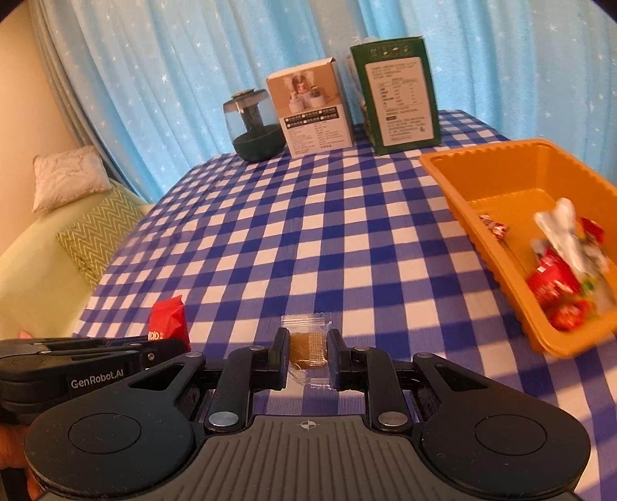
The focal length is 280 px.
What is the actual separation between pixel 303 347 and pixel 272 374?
0.041m

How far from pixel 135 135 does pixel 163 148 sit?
168 millimetres

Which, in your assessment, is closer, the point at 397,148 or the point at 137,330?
the point at 137,330

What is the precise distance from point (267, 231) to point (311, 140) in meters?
0.265

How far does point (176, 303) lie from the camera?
0.202m

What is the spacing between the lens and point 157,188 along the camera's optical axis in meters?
1.266

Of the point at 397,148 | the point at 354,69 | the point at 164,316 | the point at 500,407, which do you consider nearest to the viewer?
the point at 500,407

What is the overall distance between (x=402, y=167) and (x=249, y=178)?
0.304m

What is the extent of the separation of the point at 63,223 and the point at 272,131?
1074mm

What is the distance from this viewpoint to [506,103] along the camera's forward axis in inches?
21.61

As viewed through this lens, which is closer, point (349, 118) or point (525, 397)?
point (525, 397)

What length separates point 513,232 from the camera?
0.255 m

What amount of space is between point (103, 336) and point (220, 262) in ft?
0.687

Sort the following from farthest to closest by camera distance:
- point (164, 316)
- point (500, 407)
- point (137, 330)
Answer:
point (137, 330)
point (164, 316)
point (500, 407)

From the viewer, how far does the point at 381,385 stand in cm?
7.2

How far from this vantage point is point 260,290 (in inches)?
12.12

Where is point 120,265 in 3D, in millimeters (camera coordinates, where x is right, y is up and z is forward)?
(-347, 3, 457)

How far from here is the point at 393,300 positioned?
0.816ft

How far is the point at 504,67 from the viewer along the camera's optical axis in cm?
47.8

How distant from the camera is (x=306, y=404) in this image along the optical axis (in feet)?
0.655

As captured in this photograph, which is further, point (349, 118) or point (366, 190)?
point (349, 118)

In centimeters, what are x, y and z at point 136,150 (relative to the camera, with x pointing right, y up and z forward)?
(-82.9, 56.9, 114.4)

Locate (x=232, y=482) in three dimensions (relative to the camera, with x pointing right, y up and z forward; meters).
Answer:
(-0.013, -0.037, 0.039)
